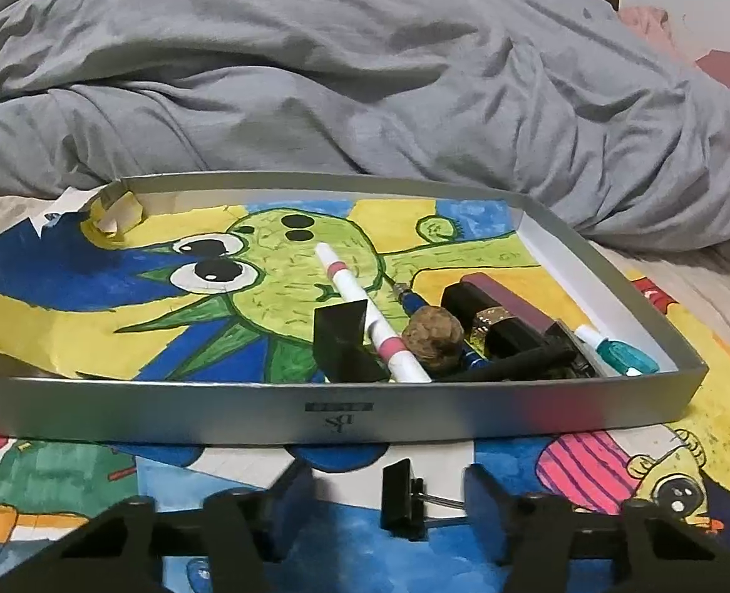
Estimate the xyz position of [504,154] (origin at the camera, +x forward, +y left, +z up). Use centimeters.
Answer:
(38.5, -11.9, 12.7)

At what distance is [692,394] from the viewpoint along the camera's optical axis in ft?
0.622

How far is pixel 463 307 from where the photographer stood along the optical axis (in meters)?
0.241

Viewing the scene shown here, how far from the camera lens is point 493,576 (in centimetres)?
13.0

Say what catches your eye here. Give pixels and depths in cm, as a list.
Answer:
- walnut (434,338): 20.1 cm
- silver tray (334,416): 16.2 cm
- rumpled grey duvet (384,75): 39.7 cm
- pink-and-white marker (374,319): 22.9 cm
- black binder clip (402,501): 14.5 cm

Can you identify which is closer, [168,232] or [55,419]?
[55,419]

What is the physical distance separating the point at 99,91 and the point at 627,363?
1.615 feet

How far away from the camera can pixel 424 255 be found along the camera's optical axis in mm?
329

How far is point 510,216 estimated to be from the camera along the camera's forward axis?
0.393m

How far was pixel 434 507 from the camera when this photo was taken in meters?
0.153

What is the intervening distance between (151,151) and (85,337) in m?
0.234

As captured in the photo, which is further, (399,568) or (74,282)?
(74,282)

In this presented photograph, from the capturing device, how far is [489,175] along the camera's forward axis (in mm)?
391

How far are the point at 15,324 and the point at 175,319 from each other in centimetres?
8.8

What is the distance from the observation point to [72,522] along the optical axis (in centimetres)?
12.9

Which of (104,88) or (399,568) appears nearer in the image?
(399,568)

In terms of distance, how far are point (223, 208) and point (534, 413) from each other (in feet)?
0.948

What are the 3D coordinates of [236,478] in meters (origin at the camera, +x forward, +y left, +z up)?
(0.157, 0.048, -0.065)
